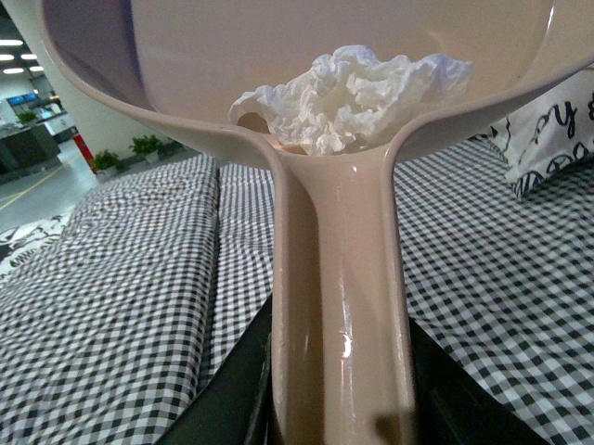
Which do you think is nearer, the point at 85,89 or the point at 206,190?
the point at 85,89

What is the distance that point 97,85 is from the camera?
0.436 feet

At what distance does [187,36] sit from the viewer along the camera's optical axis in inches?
7.11

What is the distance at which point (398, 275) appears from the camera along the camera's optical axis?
0.264 ft

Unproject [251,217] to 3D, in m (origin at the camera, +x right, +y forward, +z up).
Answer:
(-0.118, 0.983, 0.027)

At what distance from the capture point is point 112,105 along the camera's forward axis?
105 millimetres

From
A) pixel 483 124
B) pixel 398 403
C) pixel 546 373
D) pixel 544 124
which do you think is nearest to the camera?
pixel 398 403

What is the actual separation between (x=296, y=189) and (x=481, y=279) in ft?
1.77

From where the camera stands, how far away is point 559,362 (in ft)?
1.33

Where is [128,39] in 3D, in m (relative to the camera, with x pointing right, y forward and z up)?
(-0.081, 0.178, 0.091)

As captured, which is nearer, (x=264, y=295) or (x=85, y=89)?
(x=85, y=89)

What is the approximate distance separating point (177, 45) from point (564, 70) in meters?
0.16

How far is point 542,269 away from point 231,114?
54.4 centimetres

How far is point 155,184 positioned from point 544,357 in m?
1.17

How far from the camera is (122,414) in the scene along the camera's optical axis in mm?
424

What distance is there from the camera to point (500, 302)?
50.3 centimetres

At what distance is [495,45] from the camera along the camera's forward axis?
15.9 cm
